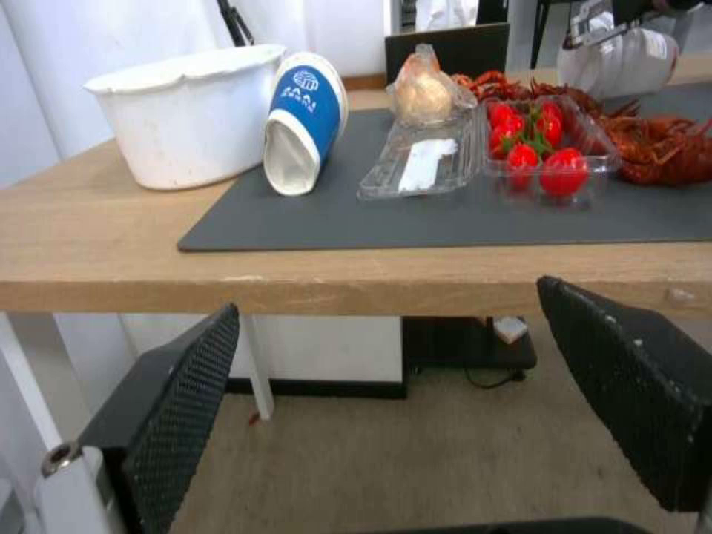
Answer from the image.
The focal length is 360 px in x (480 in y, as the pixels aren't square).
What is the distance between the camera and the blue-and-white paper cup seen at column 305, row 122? approximately 35.1 centimeters
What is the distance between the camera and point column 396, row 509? approximately 90.1 centimeters
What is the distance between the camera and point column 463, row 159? approximately 35.3 centimeters
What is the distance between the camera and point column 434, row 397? approximately 113.0 centimeters
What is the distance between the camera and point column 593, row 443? approximately 97.7 centimeters
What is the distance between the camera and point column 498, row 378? approximately 116.2 centimeters
